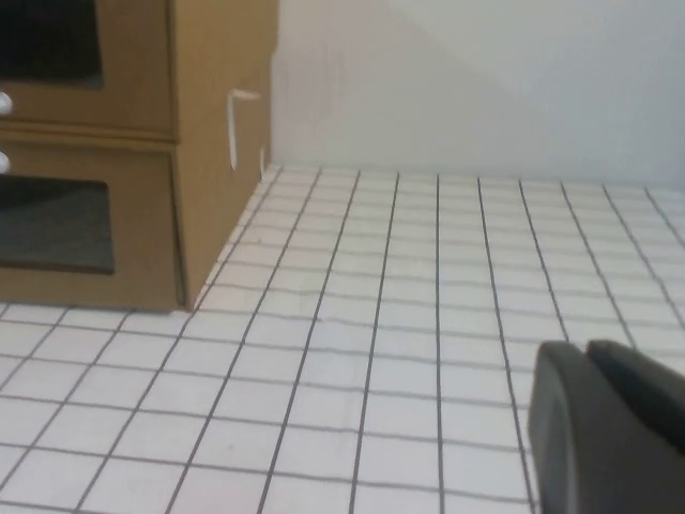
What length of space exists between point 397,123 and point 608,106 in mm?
241

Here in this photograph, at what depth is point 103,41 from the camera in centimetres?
43.0

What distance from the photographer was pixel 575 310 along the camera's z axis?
53.5 centimetres

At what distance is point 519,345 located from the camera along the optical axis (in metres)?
0.49

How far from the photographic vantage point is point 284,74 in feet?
2.56

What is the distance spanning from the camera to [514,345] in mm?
489

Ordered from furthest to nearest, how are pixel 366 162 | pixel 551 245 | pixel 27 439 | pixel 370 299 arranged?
pixel 366 162 → pixel 551 245 → pixel 370 299 → pixel 27 439

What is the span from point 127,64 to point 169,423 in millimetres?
238

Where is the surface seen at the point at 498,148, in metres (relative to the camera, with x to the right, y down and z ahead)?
(0.199, -0.141, 0.787)

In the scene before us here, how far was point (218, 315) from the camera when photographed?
518mm

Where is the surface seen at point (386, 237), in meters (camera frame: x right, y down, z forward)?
(0.053, -0.027, 0.648)

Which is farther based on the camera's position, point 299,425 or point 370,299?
point 370,299

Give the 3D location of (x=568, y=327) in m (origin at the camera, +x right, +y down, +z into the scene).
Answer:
(0.185, 0.050, 0.512)

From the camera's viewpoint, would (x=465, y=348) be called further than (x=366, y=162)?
No

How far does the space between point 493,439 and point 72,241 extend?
0.34 meters

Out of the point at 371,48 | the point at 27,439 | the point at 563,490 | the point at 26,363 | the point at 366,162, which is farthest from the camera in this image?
the point at 366,162

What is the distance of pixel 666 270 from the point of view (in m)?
0.60

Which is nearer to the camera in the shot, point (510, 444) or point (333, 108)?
point (510, 444)

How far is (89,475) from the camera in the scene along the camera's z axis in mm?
371

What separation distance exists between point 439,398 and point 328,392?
0.245 ft

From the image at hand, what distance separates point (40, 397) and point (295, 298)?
206 millimetres

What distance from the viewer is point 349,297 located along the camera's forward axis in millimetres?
546

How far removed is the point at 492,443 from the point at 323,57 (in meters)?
0.52
